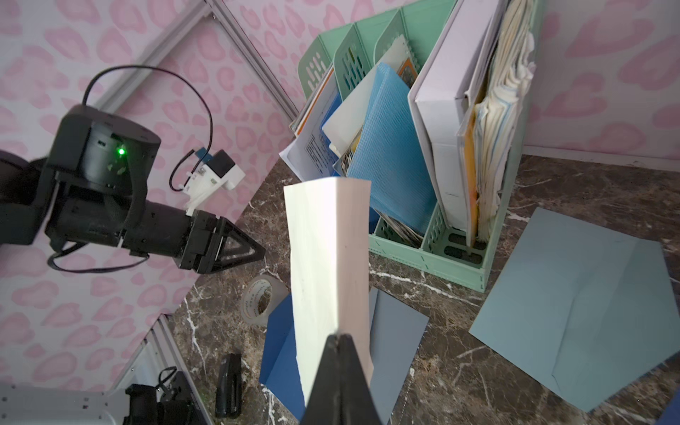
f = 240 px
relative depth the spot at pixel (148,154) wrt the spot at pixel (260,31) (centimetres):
-38.5
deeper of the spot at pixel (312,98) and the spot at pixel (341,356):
spot at pixel (312,98)
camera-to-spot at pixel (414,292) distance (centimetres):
41.5
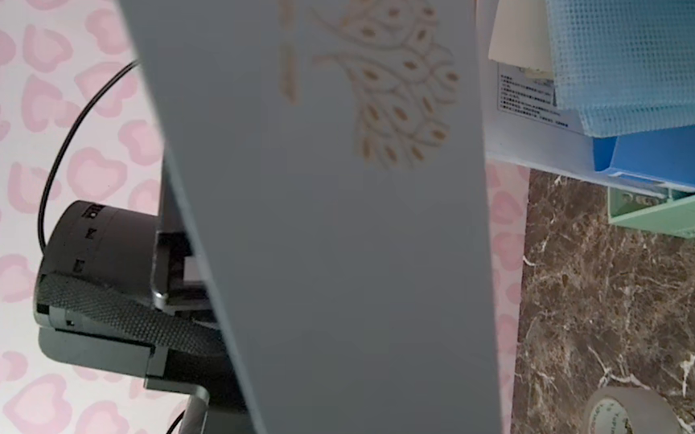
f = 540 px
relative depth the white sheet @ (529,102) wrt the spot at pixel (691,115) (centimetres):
11.6
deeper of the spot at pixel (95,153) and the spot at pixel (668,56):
spot at pixel (95,153)
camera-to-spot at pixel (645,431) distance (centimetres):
46.5
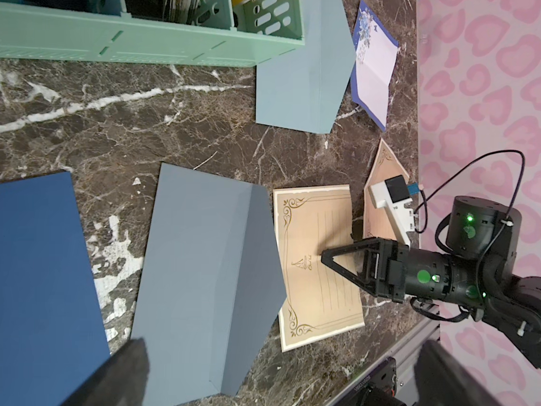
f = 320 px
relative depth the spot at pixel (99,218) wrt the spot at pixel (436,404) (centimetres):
19.3
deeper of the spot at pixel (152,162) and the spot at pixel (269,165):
spot at pixel (269,165)
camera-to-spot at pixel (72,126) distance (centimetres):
26.0
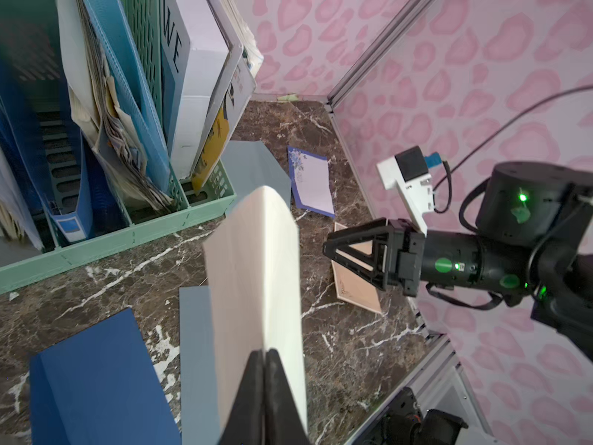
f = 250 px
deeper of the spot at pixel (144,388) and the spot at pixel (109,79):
spot at pixel (144,388)
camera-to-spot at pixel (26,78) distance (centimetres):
30.4
